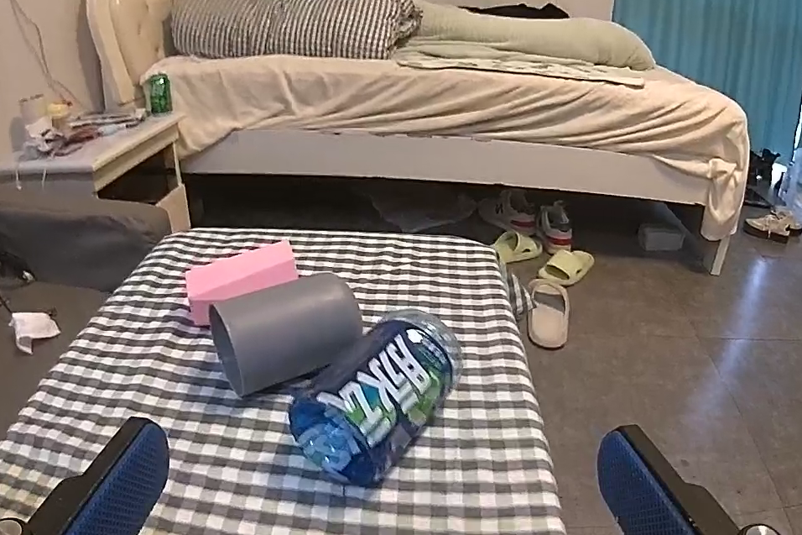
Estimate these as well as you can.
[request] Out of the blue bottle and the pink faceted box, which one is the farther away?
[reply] the pink faceted box
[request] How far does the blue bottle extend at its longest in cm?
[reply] 12.1 cm
